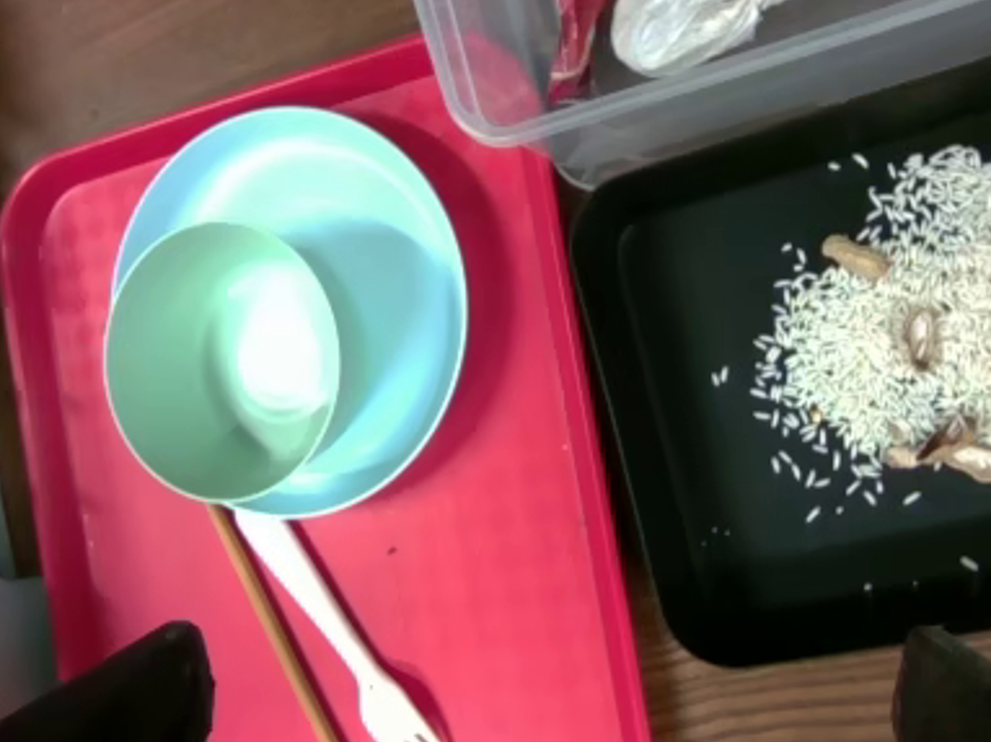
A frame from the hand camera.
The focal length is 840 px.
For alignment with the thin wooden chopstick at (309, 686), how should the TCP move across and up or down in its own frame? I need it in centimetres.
11.6 cm to the left, 23.5 cm down

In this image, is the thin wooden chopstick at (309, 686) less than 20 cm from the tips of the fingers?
no

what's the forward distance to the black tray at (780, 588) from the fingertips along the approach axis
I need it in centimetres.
19.5 cm

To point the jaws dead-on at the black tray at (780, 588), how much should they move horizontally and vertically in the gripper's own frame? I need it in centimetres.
9.0 cm to the right, 15.1 cm down

